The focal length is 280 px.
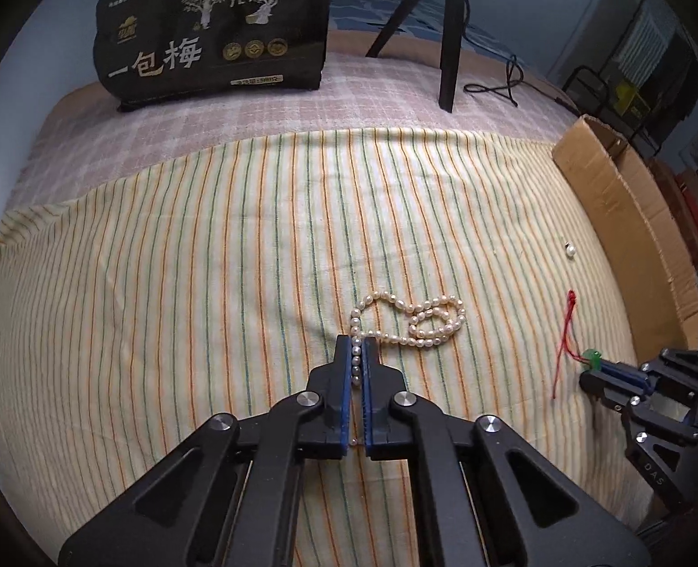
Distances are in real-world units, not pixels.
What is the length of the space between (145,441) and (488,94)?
0.445 m

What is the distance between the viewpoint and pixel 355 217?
152mm

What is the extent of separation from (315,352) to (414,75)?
303mm

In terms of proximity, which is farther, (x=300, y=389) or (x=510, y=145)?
(x=510, y=145)

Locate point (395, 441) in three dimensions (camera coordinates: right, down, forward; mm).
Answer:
(12, 42, 64)

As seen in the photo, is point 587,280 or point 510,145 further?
point 510,145

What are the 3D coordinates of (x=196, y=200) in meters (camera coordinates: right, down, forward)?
(-0.092, -0.049, 0.143)

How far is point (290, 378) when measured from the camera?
0.387 feet

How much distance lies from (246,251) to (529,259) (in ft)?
0.581

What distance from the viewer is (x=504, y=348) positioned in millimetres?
134

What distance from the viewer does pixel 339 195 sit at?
0.156 meters

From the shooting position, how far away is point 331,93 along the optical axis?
0.663 feet

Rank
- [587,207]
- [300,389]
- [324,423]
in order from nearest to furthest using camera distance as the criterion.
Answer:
[324,423]
[300,389]
[587,207]

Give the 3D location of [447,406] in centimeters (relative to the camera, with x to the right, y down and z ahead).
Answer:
(4.8, 6.1, 12.0)

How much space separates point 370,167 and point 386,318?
0.318 feet

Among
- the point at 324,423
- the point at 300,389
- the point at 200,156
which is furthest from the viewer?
the point at 200,156

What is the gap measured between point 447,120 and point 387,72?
0.097 metres

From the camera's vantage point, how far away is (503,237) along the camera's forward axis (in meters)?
0.162

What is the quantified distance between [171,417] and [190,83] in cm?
25.9

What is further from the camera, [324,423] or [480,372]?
[480,372]

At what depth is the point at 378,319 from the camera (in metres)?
0.133

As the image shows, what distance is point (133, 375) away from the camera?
0.341ft

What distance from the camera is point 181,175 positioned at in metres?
0.149
